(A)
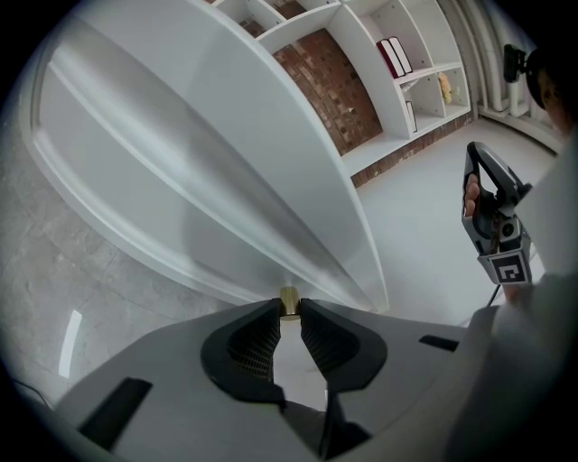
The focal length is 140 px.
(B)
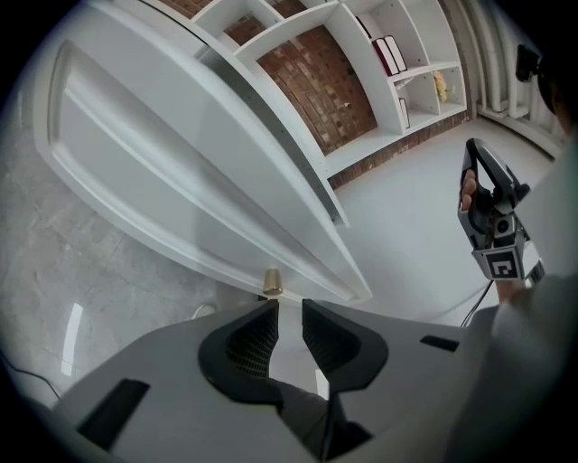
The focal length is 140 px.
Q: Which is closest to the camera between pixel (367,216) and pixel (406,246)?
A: Pixel (406,246) sits closer.
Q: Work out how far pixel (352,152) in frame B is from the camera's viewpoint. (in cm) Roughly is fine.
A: About 69 cm.
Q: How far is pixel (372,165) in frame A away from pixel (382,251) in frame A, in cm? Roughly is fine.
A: About 68 cm apart.
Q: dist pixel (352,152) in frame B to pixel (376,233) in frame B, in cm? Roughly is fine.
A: Straight line: 49 cm.
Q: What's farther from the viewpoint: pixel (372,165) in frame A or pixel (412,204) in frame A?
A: Pixel (372,165) in frame A.
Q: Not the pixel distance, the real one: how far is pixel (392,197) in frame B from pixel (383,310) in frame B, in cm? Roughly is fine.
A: It comes to 67 cm.
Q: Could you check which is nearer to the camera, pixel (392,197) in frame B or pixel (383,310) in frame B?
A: Pixel (383,310) in frame B is closest.
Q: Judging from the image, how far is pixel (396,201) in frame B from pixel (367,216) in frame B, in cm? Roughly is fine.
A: Looks like 22 cm.
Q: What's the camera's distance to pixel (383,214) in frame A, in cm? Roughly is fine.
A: The camera is 75 cm from pixel (383,214) in frame A.
